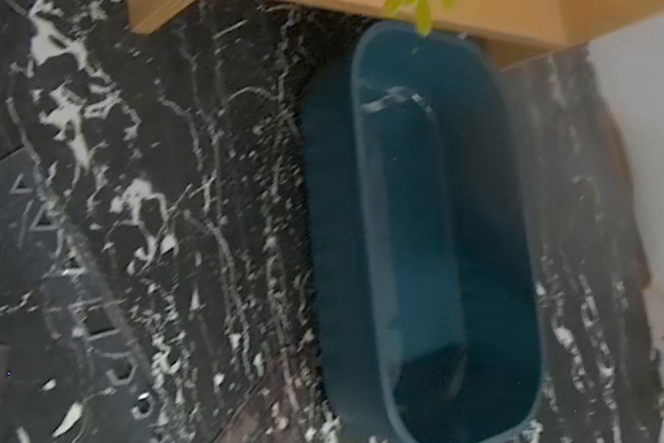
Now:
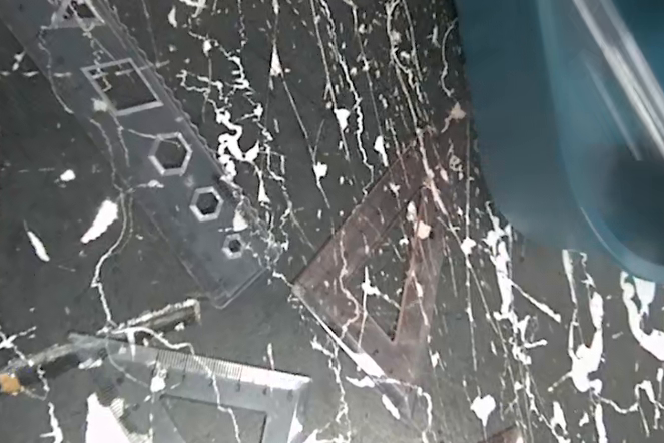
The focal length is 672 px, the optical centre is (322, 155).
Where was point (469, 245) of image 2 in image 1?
[311, 433]
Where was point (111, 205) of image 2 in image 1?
[77, 407]
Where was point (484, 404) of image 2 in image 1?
out of view
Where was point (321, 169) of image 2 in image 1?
[219, 378]
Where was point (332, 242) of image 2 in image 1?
[222, 433]
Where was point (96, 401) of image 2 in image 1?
out of view
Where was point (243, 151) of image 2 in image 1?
[169, 365]
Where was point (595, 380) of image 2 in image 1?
out of view
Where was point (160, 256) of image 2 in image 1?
out of view
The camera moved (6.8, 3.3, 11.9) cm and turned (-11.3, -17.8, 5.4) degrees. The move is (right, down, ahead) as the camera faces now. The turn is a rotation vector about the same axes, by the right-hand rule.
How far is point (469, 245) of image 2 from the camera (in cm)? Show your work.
In image 1: (311, 433)
Lens distortion: small, but non-square pixels can throw off triangulation
Estimated depth ≈ 27.9 cm
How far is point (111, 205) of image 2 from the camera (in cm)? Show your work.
In image 1: (77, 407)
Lens distortion: small, but non-square pixels can throw off triangulation
Estimated depth ≈ 22.4 cm
